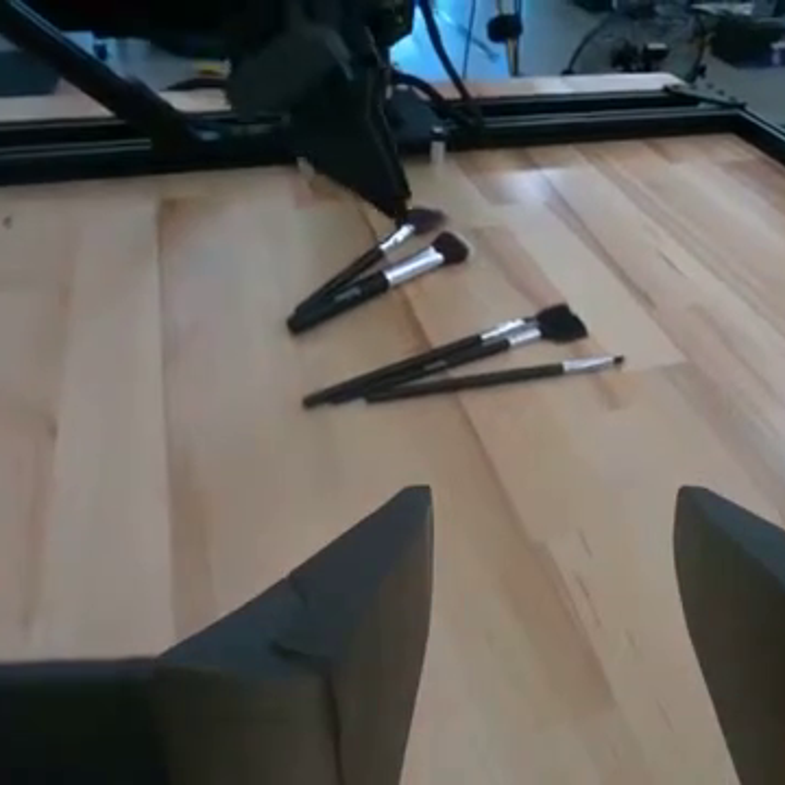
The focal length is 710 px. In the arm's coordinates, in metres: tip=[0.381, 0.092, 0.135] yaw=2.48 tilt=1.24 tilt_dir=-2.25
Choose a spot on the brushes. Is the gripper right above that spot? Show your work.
Brushes: pixel (459, 345)
Spot straight below the gripper: below the picture
Offset right in the picture ≈ -0.024 m
Offset up in the picture ≈ 0.245 m
Picture right, in the arm's axes = (cos(yaw), sin(yaw)) = (cos(2.48), sin(2.48)) = (-0.789, 0.614)
Picture up, in the arm's axes = (-sin(yaw), cos(yaw)) = (-0.614, -0.789)
Move = offset right × picture right + offset up × picture up = -0.024 × (-0.789, 0.614) + 0.245 × (-0.614, -0.789) = (-0.131, -0.208) m
Goal = tip + move = (0.381, 0.092) + (-0.131, -0.208) = (0.250, -0.116) m
Distance to move = √((-0.131)² + (-0.208)²) = 0.246 m
Lined up (within 0.02 m)? 0.246 ≥ 0.02, so no
